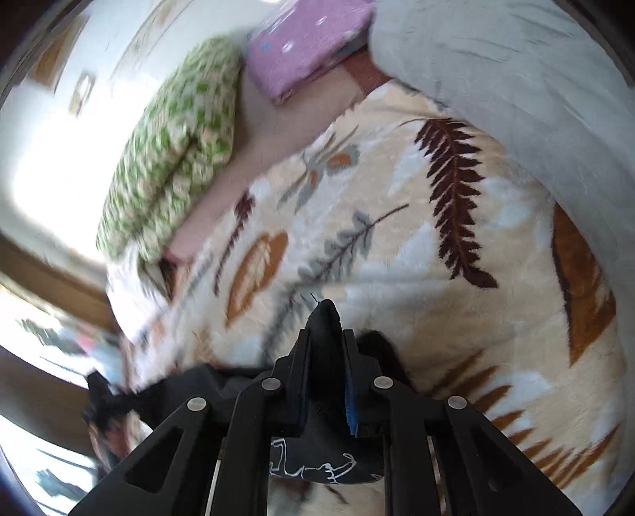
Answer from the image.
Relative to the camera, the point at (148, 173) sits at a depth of 12 inches.
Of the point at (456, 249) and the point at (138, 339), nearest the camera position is the point at (456, 249).
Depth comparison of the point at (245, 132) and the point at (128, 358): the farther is the point at (128, 358).
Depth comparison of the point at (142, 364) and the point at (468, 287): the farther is the point at (142, 364).
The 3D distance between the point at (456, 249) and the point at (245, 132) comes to 16 inches.
